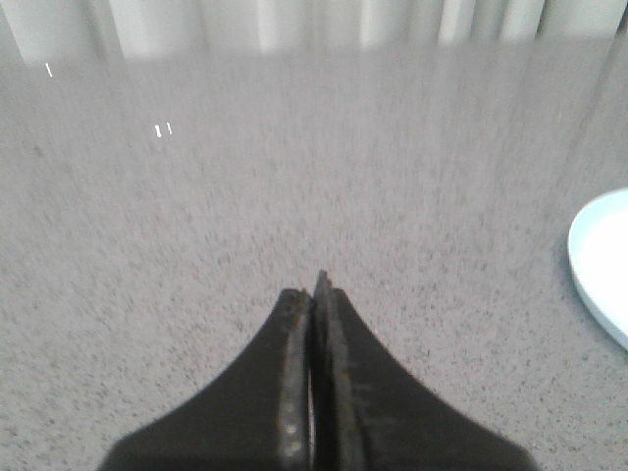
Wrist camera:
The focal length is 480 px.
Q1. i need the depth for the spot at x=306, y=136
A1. I'd say 495 millimetres.

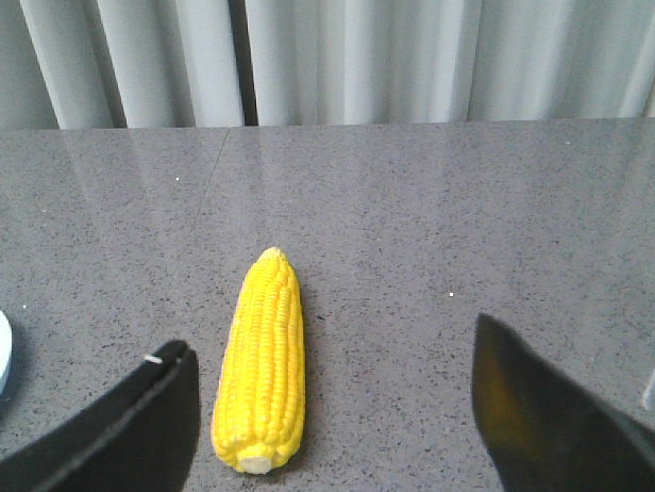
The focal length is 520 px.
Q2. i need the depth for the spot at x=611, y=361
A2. I'd say 360 millimetres.

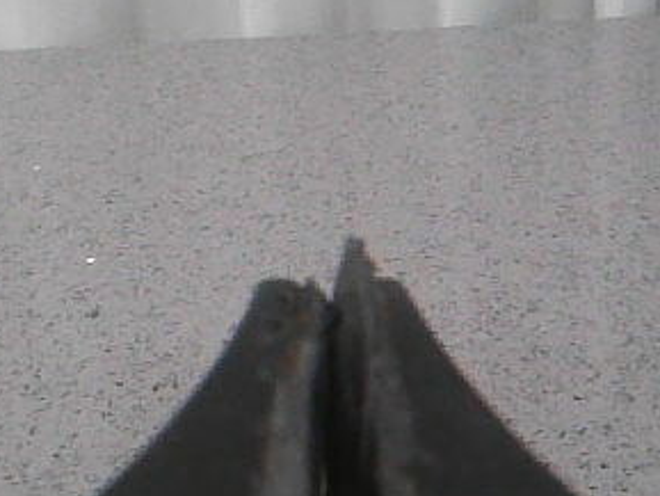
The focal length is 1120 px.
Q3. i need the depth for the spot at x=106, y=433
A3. I'd say 396 millimetres.

